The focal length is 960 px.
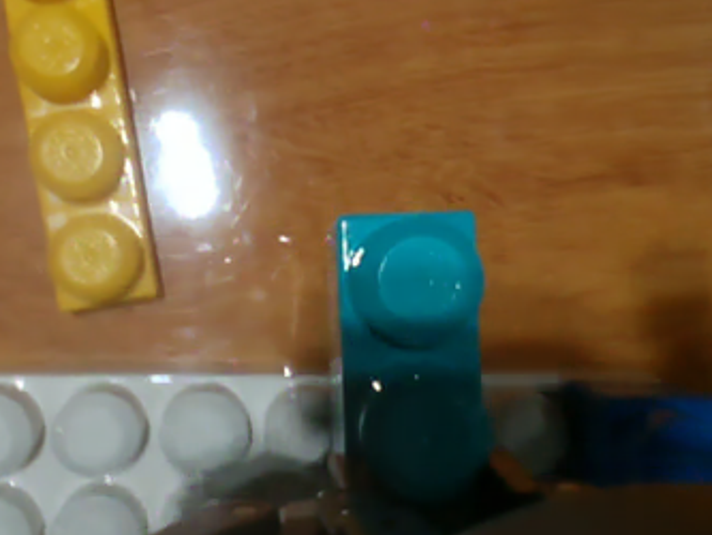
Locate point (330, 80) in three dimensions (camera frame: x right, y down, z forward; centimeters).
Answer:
(-0.9, -6.2, 32.3)

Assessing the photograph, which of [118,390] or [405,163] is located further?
[405,163]

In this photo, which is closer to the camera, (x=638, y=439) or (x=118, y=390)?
(x=638, y=439)

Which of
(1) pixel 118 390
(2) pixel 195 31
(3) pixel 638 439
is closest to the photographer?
(3) pixel 638 439

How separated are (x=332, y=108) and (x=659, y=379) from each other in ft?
0.469

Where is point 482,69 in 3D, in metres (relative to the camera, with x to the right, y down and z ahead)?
(0.042, -0.066, 0.329)

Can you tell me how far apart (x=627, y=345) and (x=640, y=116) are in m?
0.077

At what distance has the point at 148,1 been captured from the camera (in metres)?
0.315

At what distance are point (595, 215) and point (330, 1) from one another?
114mm

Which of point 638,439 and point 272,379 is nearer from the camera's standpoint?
point 638,439

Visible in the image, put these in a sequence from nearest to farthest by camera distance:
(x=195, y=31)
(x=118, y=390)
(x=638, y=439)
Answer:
(x=638, y=439) → (x=118, y=390) → (x=195, y=31)

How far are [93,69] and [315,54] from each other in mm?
77

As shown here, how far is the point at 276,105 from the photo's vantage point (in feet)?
1.053

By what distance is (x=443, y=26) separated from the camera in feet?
1.075

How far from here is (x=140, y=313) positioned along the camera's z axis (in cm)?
31.7

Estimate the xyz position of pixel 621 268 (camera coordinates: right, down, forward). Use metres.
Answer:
(0.088, 0.000, 0.335)

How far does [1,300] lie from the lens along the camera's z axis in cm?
31.1

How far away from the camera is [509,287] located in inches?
13.04

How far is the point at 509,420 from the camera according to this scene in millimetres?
296

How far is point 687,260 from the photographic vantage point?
33.8 centimetres

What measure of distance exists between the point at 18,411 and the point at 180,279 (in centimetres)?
6.9

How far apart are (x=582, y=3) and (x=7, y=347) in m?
0.224

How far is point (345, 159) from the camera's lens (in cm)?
32.4
